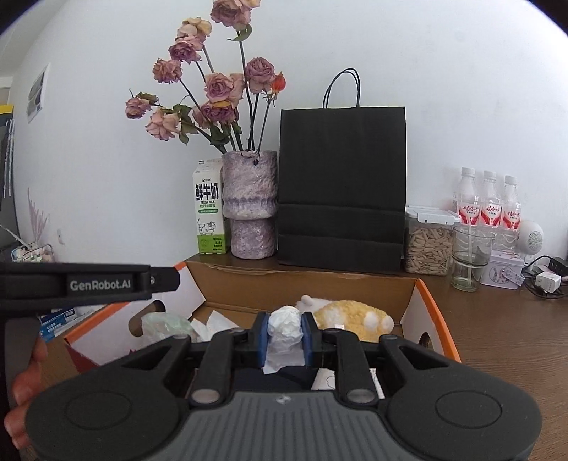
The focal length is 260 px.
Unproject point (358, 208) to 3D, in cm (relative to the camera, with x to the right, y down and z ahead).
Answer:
(14.1, -9.1, 48.4)

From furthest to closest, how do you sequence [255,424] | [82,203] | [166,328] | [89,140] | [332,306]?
[82,203] → [89,140] → [166,328] → [332,306] → [255,424]

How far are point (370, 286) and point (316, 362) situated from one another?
24.4 cm

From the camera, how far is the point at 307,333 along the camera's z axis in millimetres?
106

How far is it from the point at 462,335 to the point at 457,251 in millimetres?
195

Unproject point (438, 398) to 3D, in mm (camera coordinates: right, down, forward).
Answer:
(37, 34, 49)

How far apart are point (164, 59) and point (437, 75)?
0.797 m

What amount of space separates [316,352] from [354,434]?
0.159ft

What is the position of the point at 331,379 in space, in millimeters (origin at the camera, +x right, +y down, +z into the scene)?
(37, 96, 187)

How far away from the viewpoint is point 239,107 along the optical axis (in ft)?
1.703

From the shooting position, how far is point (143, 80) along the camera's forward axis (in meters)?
0.656

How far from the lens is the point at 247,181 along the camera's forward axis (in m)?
0.531

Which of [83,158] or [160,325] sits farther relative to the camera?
[83,158]

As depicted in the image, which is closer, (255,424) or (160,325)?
(255,424)

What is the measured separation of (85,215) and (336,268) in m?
1.136

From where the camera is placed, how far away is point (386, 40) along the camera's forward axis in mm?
429

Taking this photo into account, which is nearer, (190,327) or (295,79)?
(190,327)

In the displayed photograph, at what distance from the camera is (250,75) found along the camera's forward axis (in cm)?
39.8

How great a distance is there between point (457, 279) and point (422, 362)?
0.440 meters

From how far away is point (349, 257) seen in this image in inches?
20.28

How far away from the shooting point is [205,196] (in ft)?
1.973

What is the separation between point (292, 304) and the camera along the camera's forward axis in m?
0.353

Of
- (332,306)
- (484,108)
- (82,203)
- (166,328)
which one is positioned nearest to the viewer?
(332,306)
